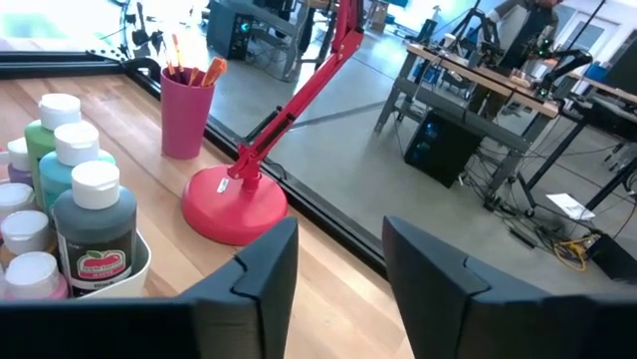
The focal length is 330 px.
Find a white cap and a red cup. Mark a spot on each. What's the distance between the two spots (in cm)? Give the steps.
White cap: at (96, 174), depth: about 21.2 cm
Red cup: at (186, 100), depth: about 46.6 cm
Gap in the image plane: about 11.6 cm
Depth gap = 46.6 - 21.2 = 25.4 cm
Straight-line distance = sqrt(gap in the image plane^2 + depth gap^2) = sqrt(11.6^2 + 25.4^2) = 27.9 cm
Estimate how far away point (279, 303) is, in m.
0.07
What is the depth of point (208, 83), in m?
0.47
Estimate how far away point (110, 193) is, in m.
0.21
